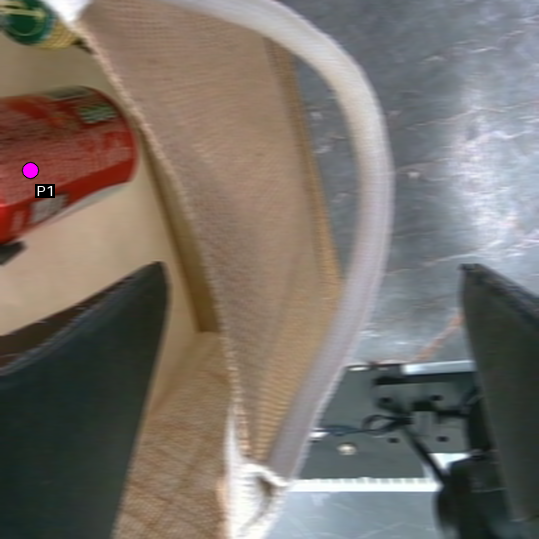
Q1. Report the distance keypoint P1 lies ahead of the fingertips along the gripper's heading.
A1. 7.6cm

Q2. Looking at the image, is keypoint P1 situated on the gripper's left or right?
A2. left

